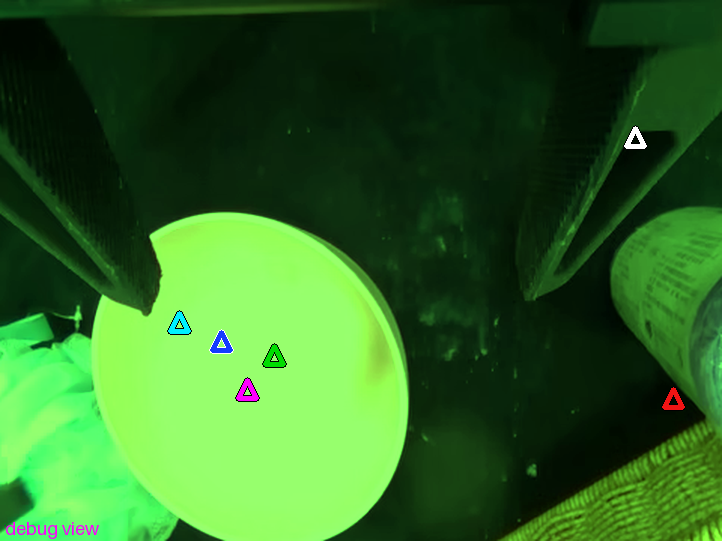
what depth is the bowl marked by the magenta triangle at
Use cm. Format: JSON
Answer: {"value_cm": 26.8}
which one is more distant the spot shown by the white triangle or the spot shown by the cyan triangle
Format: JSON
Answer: {"value": "spot shown by the cyan triangle"}
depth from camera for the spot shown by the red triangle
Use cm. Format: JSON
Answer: {"value_cm": 22.2}
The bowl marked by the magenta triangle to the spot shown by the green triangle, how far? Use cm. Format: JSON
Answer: {"value_cm": 2.4}
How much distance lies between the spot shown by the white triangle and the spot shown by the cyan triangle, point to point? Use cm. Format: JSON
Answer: {"value_cm": 23.1}
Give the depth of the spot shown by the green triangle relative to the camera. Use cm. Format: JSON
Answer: {"value_cm": 26.8}
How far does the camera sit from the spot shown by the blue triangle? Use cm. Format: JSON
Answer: {"value_cm": 26.8}
